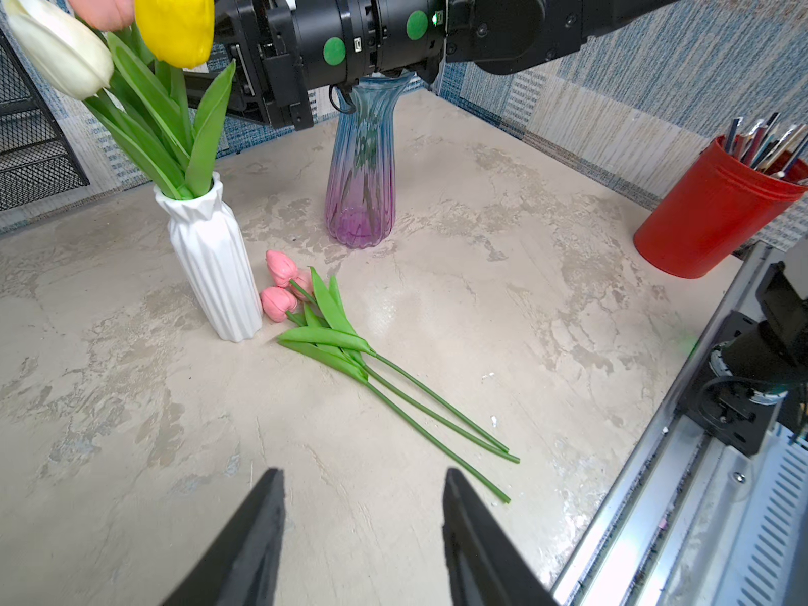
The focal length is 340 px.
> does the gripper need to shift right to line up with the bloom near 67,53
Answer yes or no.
no
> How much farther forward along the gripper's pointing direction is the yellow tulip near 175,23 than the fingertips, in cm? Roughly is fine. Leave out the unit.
12
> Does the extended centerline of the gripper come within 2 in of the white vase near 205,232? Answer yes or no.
no
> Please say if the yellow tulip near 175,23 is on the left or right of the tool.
left
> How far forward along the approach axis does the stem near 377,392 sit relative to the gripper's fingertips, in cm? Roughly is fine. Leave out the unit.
22
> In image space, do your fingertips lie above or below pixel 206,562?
above
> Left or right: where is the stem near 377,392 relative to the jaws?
right
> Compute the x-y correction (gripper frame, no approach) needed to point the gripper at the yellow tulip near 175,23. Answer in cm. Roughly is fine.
9 to the left and 12 up
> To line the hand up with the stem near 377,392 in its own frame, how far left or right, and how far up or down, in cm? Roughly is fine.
1 to the right and 17 down
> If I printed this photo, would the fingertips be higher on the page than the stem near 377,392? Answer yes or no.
no
